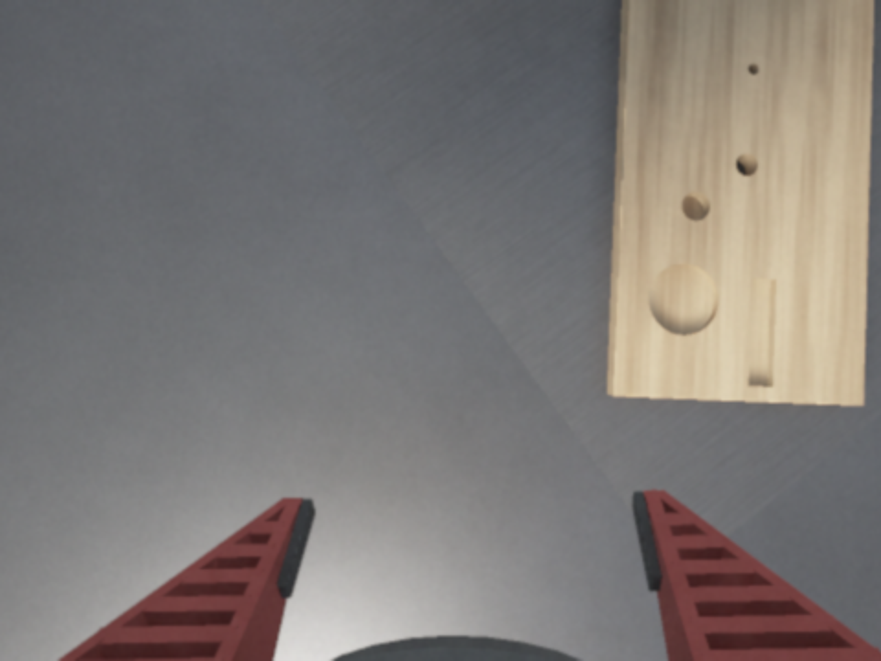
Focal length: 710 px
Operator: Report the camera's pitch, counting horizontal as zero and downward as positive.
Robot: Around 88°.
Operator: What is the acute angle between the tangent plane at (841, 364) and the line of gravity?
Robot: Around 90°.
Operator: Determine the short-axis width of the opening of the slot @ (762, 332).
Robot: Around 1 centimetre.
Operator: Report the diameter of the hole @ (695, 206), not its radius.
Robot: Around 1 centimetre.
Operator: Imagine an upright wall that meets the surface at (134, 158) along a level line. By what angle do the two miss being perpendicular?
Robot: Around 0°.
